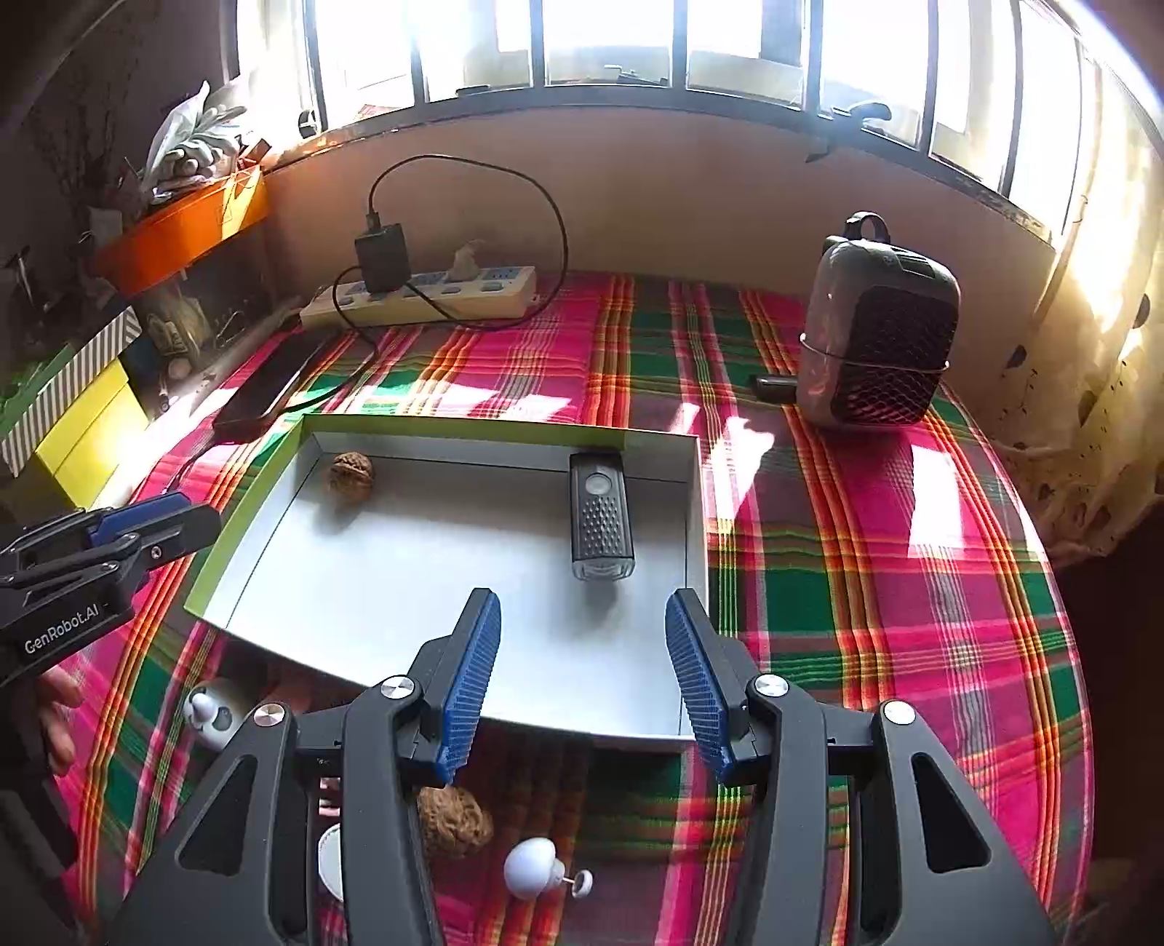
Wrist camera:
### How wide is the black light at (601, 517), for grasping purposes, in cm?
around 2.6 centimeters

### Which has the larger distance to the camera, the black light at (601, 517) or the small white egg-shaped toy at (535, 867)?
the black light

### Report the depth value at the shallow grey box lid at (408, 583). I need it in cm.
around 20.5 centimeters

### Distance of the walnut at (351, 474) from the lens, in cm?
around 22.9 centimeters

